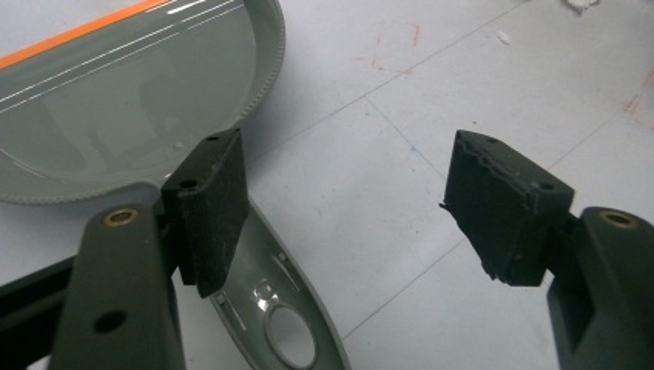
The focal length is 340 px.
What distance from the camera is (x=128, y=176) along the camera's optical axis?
0.553 ft

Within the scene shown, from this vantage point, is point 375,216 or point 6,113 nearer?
point 375,216

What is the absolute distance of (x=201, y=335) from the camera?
13.6cm

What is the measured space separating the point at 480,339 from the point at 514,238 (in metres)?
0.082

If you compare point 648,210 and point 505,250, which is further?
point 648,210

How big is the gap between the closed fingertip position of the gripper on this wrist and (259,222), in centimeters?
3.6

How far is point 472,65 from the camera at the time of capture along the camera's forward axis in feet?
0.662

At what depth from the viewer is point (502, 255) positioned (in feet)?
0.268

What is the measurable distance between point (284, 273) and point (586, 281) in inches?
3.29

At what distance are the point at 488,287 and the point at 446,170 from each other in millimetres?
59

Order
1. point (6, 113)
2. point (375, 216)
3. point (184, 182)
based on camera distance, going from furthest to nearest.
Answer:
point (6, 113) > point (375, 216) > point (184, 182)

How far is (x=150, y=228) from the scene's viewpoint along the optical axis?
0.070 meters

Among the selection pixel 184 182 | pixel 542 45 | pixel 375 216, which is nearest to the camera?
pixel 184 182

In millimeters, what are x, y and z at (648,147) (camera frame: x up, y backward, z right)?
(20, -178, 172)

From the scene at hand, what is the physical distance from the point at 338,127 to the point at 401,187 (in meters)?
0.047

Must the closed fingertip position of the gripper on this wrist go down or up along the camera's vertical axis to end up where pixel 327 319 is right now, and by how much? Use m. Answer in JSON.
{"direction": "down", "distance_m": 0.047}

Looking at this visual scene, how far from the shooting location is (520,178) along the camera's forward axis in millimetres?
77

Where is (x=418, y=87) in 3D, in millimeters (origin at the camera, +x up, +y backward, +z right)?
(57, -194, 53)

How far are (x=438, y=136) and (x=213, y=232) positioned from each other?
13.8 cm

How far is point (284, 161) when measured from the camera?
173 millimetres

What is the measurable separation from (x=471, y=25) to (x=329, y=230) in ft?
0.547

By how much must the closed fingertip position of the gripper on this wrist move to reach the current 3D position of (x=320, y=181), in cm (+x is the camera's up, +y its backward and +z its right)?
(-0.3, -6.1, -0.8)

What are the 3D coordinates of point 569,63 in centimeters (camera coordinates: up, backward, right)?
(7.4, -20.3, 14.8)

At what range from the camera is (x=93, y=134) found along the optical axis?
178 millimetres

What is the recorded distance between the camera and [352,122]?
18.4 cm

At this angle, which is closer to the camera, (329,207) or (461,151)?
(461,151)

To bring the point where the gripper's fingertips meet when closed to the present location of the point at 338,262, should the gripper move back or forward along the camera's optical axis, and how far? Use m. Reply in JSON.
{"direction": "forward", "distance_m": 0.043}
